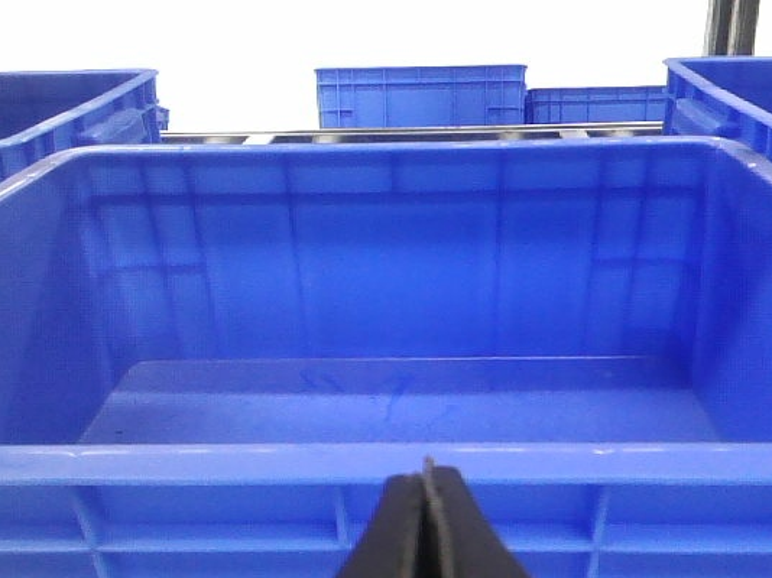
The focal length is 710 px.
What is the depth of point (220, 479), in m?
0.181
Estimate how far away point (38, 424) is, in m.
0.406
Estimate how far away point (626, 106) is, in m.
1.773
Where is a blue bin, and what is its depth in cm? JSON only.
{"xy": [477, 94], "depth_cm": 145.6}
